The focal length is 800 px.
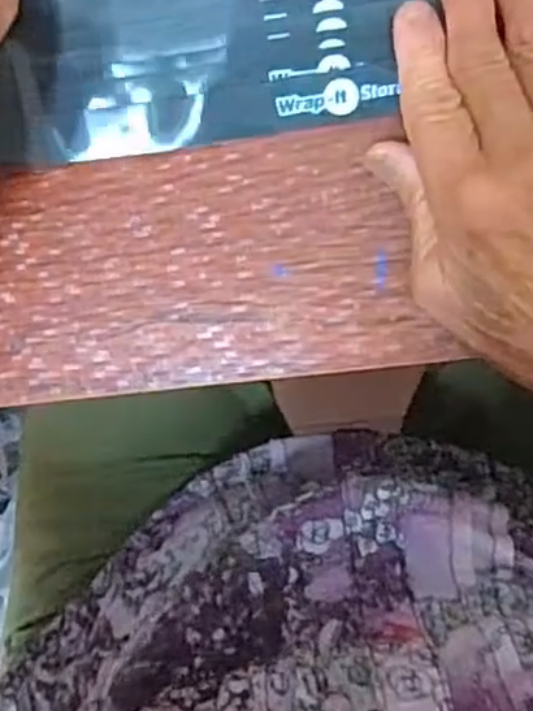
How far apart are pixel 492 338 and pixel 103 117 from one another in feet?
0.547

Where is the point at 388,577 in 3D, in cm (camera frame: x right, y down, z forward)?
(4.5, 8.1, 31.4)

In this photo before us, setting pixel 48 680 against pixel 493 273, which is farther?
pixel 48 680

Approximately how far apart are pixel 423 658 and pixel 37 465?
230mm

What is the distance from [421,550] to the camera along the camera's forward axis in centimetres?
32.2

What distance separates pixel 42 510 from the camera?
42.2cm

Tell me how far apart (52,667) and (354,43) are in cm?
30.0

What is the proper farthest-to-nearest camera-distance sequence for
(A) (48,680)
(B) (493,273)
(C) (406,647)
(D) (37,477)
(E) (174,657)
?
(D) (37,477)
(A) (48,680)
(E) (174,657)
(C) (406,647)
(B) (493,273)

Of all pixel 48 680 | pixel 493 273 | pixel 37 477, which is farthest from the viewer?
pixel 37 477

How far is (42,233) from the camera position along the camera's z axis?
315mm

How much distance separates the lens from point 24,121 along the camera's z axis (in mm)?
293

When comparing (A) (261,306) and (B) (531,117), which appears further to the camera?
(A) (261,306)

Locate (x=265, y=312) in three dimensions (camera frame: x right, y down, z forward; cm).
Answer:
(-0.1, -1.9, 33.0)

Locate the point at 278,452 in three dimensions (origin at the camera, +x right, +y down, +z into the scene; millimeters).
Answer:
(5, 45, 398)

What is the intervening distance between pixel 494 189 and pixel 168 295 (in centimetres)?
14.1

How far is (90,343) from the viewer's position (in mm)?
317

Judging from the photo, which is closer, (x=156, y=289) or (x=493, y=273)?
(x=493, y=273)

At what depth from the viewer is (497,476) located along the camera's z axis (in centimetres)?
38.6

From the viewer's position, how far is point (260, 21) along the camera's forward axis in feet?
0.946

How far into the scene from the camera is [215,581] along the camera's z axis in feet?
1.069

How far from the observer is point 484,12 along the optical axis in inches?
10.69

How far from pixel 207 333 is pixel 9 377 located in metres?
0.082
